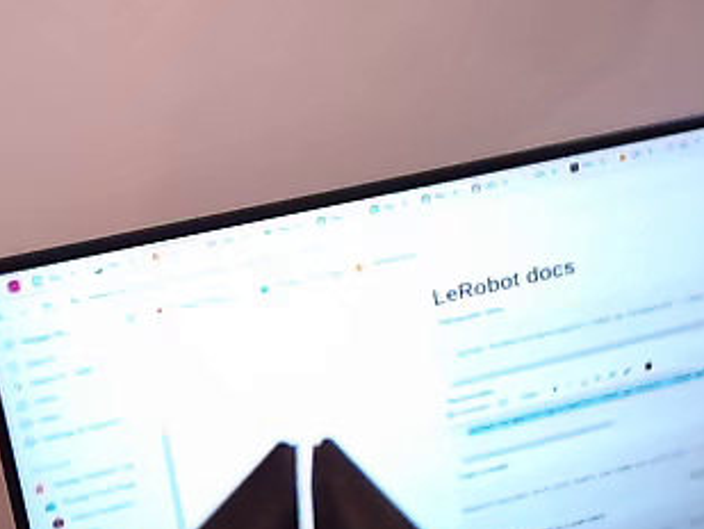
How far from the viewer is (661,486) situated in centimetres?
54.5

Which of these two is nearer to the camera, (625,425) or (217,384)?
(217,384)

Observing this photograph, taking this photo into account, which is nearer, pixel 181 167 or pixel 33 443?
pixel 33 443

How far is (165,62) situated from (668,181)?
0.846 ft

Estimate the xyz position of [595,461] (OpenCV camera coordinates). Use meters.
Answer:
(0.122, 0.099, 0.530)

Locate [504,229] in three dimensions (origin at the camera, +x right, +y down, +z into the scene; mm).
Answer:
(71, -17, 491)

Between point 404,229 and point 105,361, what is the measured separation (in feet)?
0.48

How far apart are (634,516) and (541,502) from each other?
54 mm

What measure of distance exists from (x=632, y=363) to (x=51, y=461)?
0.28 meters

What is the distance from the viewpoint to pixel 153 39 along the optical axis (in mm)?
521

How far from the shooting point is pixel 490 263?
0.49m

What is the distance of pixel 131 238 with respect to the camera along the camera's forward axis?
43.7cm

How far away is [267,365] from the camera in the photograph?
468 millimetres

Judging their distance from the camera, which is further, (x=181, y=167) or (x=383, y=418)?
(x=181, y=167)

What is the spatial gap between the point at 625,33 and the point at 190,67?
0.26m

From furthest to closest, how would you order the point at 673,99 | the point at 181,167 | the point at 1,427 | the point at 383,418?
the point at 673,99 > the point at 181,167 > the point at 383,418 > the point at 1,427

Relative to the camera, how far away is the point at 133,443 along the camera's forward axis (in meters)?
0.46

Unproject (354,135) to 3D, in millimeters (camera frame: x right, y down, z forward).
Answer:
(1, -72, 573)

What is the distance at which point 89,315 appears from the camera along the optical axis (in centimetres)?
43.9

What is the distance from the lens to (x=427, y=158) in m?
0.59

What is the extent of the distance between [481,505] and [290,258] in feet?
0.53

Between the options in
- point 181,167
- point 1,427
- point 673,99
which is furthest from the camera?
point 673,99

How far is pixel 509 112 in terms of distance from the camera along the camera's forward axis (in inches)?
23.62
